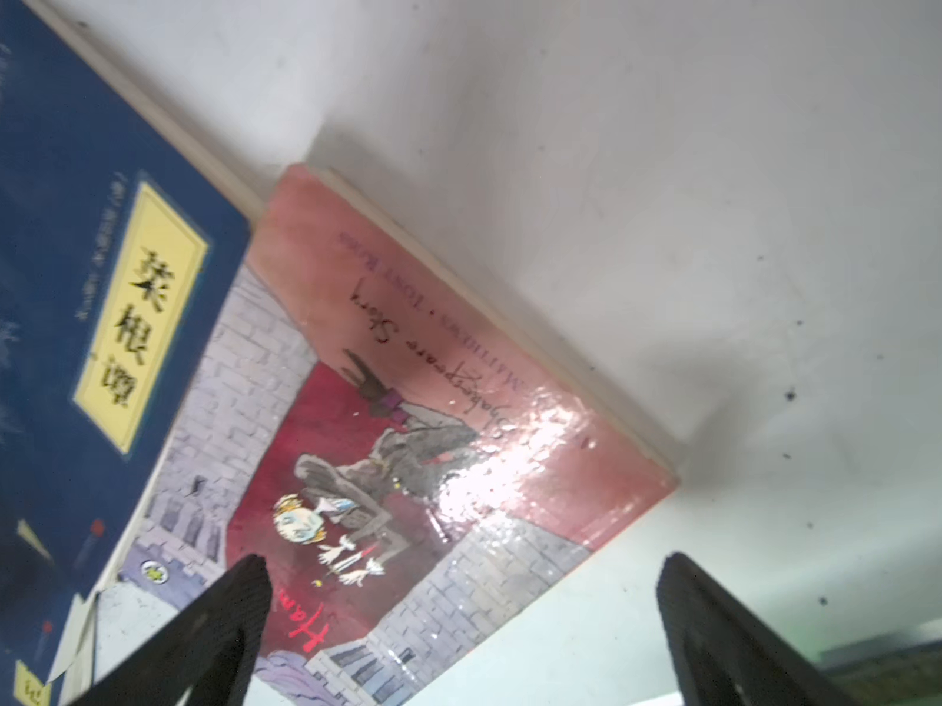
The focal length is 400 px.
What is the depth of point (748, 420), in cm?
10.0
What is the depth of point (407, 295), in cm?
11.1
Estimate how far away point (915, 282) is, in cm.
8.2
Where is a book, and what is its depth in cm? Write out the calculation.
Position in the image: (394, 454)
Opposite edges: (204, 352), (508, 619)
Apparent span = √((508 − 204)² + (619 − 352)²) = 405 px
Actual span ≈ 13.5 cm
Depth = focal length × actual span ÷ apparent span = 400 × 13.5 ÷ 405 = 13.3 cm
